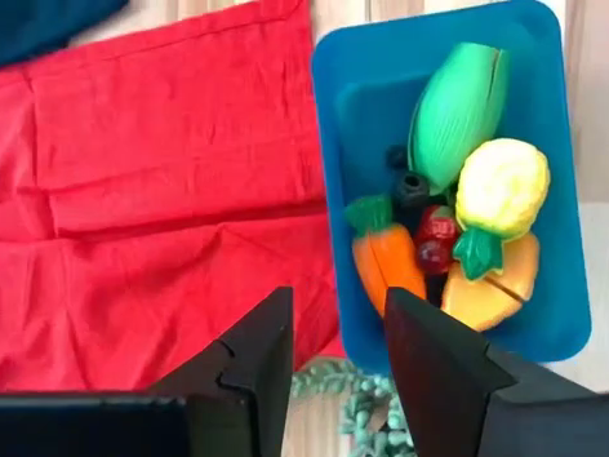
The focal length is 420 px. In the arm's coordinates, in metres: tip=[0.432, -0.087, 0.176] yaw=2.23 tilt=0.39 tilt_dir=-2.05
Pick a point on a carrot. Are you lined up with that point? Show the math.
Carrot: pixel (390, 262)
Spot straight below the gripper: (367, 267)
Offset right in the picture ≈ 0.014 m
Offset up in the picture ≈ 0.003 m
Picture right, in the arm's axes = (cos(yaw), sin(yaw)) = (cos(2.23), sin(2.23)) = (-0.612, 0.790)
Picture up, in the arm's axes = (-sin(yaw), cos(yaw)) = (-0.790, -0.612)
Move = offset right × picture right + offset up × picture up = 0.014 × (-0.612, 0.790) + 0.003 × (-0.790, -0.612) = (-0.011, 0.009) m
Target = tip + move = (0.432, -0.087) + (-0.011, 0.009) = (0.421, -0.078) m
Distance to move = √((-0.011)² + 0.009²) = 0.014 m
Lined up (within 0.02 m)? 0.014 < 0.02, so yes
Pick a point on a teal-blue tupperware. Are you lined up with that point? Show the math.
Teal-blue tupperware: pixel (338, 91)
Spot straight below the gripper: (367, 267)
Offset right in the picture ≈ -0.020 m
Offset up in the picture ≈ 0.117 m
Picture right, in the arm's axes = (cos(yaw), sin(yaw)) = (cos(2.23), sin(2.23)) = (-0.612, 0.790)
Picture up, in the arm's axes = (-sin(yaw), cos(yaw)) = (-0.790, -0.612)
Move = offset right × picture right + offset up × picture up = -0.020 × (-0.612, 0.790) + 0.117 × (-0.790, -0.612) = (-0.080, -0.087) m
Target = tip + move = (0.432, -0.087) + (-0.080, -0.087) = (0.352, -0.174) m
Distance to move = √((-0.080)² + (-0.087)²) = 0.118 m
Lined up (within 0.02 m)? 0.118 ≥ 0.02, so no
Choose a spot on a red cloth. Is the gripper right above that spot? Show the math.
Red cloth: pixel (139, 208)
Spot straight below the gripper: (367, 267)
Offset right in the picture ≈ -0.165 m
Offset up in the picture ≈ 0.040 m
Picture right, in the arm's axes = (cos(yaw), sin(yaw)) = (cos(2.23), sin(2.23)) = (-0.612, 0.790)
Picture up, in the arm's axes = (-sin(yaw), cos(yaw)) = (-0.790, -0.612)
Move = offset right × picture right + offset up × picture up = -0.165 × (-0.612, 0.790) + 0.040 × (-0.790, -0.612) = (0.069, -0.155) m
Target = tip + move = (0.432, -0.087) + (0.069, -0.155) = (0.501, -0.242) m
Distance to move = √(0.069² + (-0.155)²) = 0.170 m
Lined up (within 0.02 m)? 0.170 ≥ 0.02, so no
